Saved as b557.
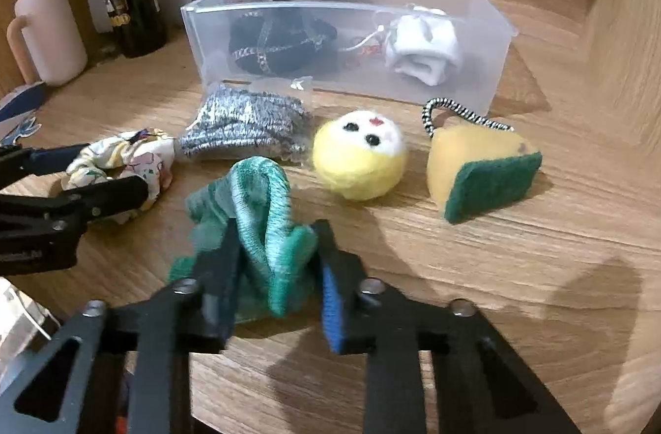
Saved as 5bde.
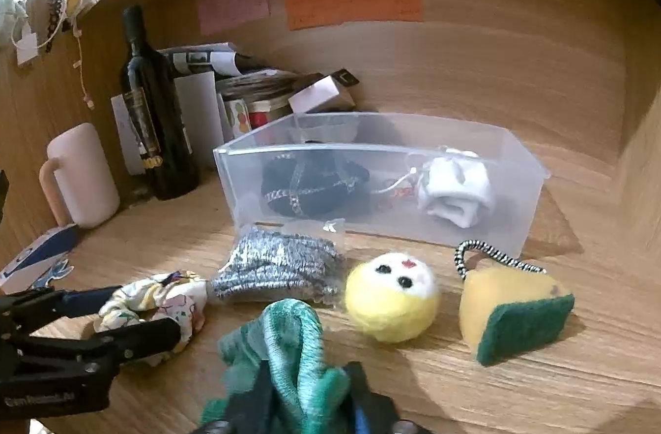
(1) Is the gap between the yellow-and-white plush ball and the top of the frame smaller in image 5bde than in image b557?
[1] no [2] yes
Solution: 1
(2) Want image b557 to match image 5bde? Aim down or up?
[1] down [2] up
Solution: 2
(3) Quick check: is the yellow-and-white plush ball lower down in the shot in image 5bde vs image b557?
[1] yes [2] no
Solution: 1
